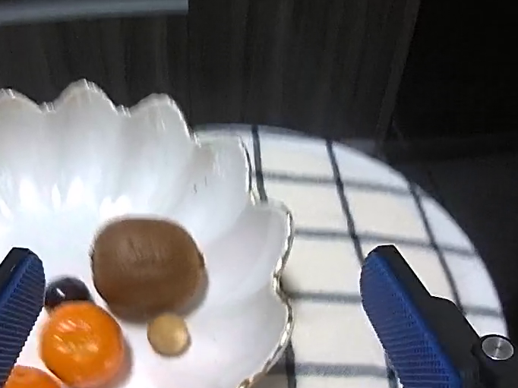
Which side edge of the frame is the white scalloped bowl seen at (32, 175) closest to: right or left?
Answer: left
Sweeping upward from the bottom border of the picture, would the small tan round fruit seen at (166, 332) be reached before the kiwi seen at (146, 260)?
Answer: yes
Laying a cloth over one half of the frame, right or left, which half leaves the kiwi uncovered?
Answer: right
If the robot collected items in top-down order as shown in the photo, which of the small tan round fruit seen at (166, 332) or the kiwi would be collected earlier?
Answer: the kiwi
